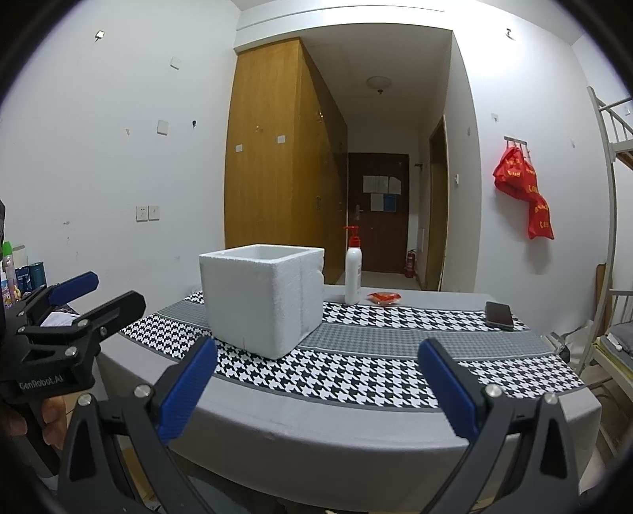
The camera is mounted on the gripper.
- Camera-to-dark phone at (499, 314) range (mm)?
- The camera is 484 mm from the dark phone at (499, 314).
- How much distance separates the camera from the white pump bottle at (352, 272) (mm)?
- Roughly 601 mm from the viewpoint.
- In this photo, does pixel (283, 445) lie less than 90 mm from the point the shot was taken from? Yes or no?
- No.
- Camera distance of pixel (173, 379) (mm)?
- Around 72 mm.
